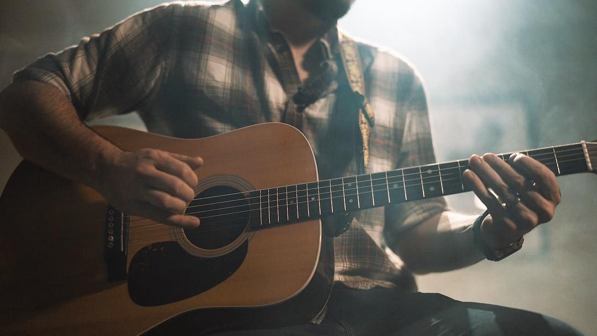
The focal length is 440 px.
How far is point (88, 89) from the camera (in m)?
0.704
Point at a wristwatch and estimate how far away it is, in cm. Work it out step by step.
Pixel: (486, 248)
Edge pixels: (472, 227), (510, 254)
Apparent span = √((510 - 472)² + (254 - 227)²) = 47 px
True span ≈ 6.3 cm
Depth = focal length · true span / apparent span = 440 · 6.3 / 47 = 59.0 cm
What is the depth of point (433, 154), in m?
0.702
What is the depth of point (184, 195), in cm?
59.1
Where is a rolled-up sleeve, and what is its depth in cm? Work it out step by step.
Pixel: (412, 158)
Edge pixels: (394, 245), (418, 76)
Apparent span = √((418 - 394)² + (245 - 76)²) = 171 px
True span ≈ 27.9 cm
Depth = focal length · true span / apparent span = 440 · 27.9 / 171 = 71.8 cm
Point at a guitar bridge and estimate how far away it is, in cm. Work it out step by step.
Pixel: (116, 244)
Edge pixels: (115, 208), (116, 280)
Apparent span = √((116 - 115)² + (280 - 208)²) = 72 px
True span ≈ 9.9 cm
Depth = focal length · true span / apparent span = 440 · 9.9 / 72 = 60.5 cm
